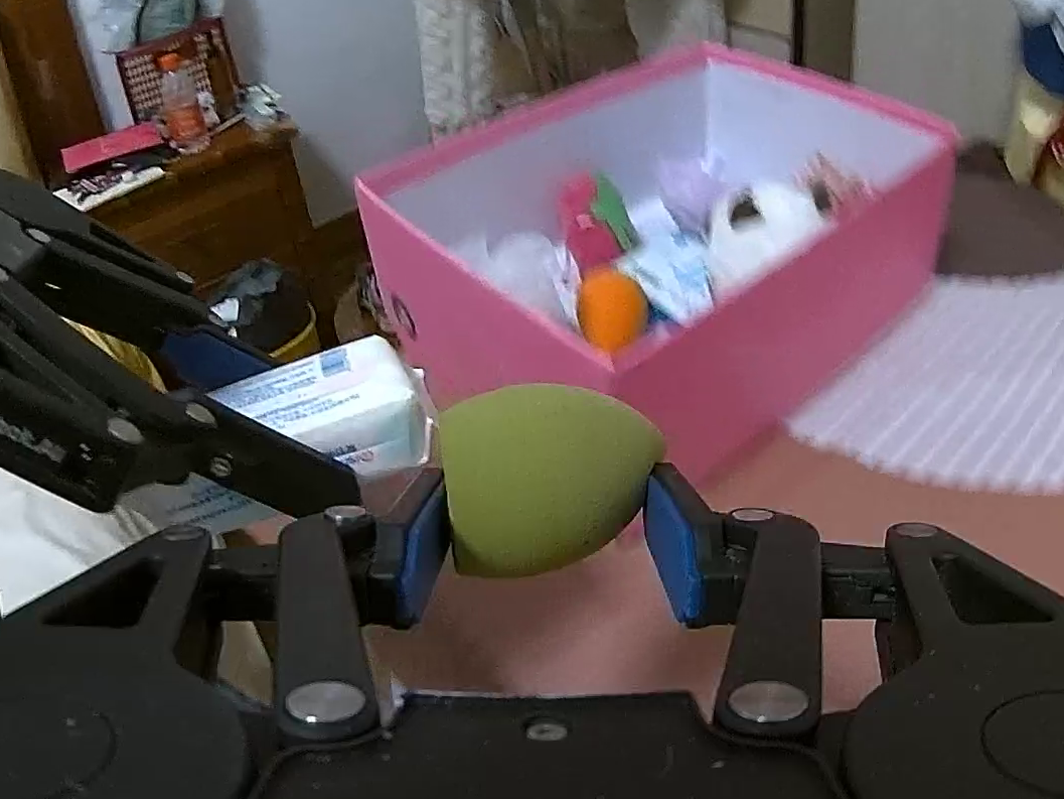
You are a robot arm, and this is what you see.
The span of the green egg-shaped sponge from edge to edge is 4.1 centimeters.
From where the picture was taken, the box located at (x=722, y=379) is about 30.8 centimeters away.
